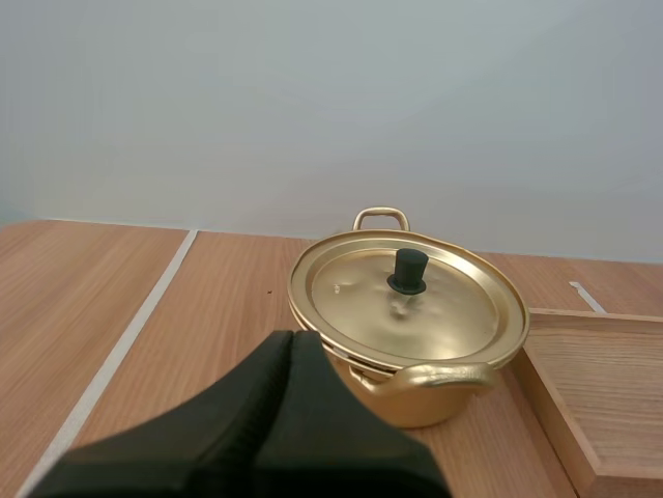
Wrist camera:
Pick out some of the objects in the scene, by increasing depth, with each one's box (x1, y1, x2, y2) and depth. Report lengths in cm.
gold metal pot: [288, 208, 529, 427]; 25.1 cm
wooden tray: [513, 309, 663, 498]; 31.2 cm

